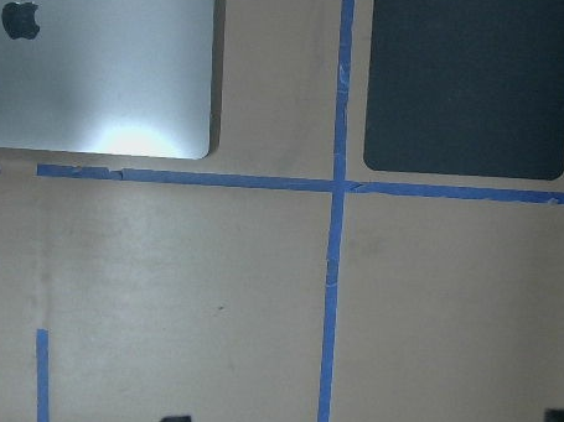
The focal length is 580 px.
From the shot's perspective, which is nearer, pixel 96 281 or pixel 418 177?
pixel 418 177

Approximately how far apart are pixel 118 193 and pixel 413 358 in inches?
11.29

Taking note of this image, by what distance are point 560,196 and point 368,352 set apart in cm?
20.8

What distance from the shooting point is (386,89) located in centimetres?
46.2

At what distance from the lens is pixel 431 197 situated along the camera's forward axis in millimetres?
471

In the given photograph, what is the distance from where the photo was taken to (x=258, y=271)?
1.611 ft

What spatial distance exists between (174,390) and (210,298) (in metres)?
0.089

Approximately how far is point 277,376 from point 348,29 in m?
0.299

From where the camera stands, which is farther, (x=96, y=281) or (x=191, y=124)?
(x=96, y=281)

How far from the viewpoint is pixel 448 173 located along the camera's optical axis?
0.466 m

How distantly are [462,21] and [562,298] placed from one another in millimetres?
245

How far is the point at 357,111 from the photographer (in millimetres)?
467

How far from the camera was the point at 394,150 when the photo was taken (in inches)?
18.40

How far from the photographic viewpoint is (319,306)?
491mm

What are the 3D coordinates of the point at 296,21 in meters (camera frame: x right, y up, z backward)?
(0.012, 0.151, -0.463)

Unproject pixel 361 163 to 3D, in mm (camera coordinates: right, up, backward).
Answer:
(65, 39, -473)

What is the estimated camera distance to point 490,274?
476mm

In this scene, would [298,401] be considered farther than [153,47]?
Yes

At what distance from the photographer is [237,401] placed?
50.7cm

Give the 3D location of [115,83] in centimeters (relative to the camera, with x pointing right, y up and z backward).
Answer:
(-13.2, 10.2, -47.3)

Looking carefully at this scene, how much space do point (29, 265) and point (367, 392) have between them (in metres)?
0.310
